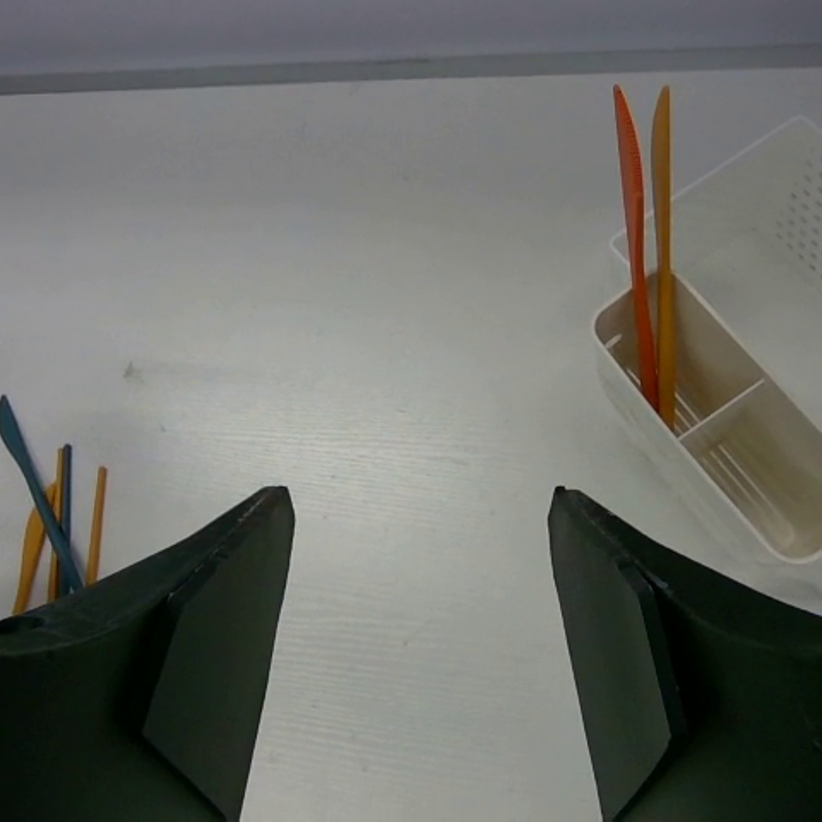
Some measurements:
With respect to the camera, is the orange utensil at (625, 129) moved farther or closer when it's brought to the thin blue utensil at (9, 432)?
=> Farther.
Does the hand show up to the left of the thin blue utensil at (9, 432) in the frame? Write 1 for yes and 0 for no.
=> 0
The thin blue utensil at (9, 432): which way does the orange utensil at (625, 129) have to move to get there, right or left?
=> Left.
